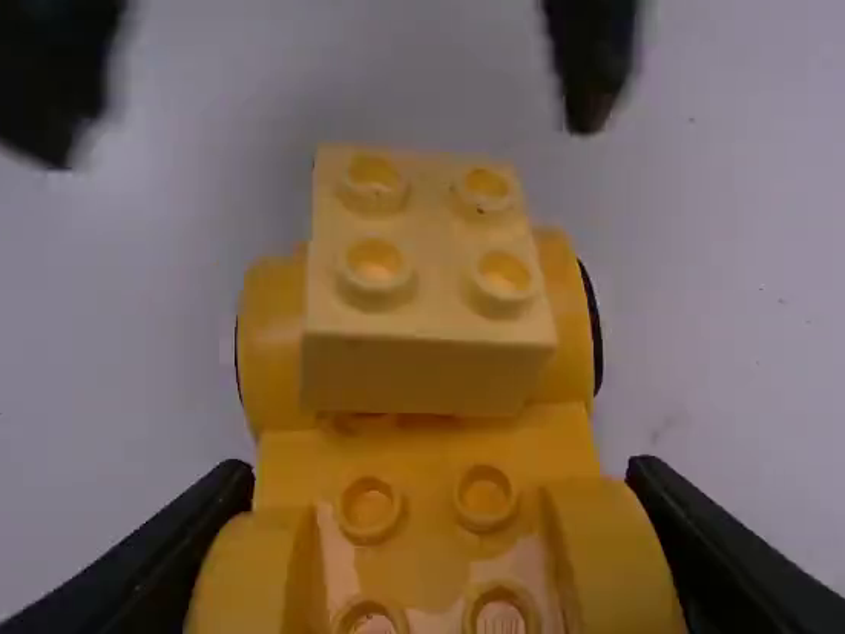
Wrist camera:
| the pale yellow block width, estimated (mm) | 30 |
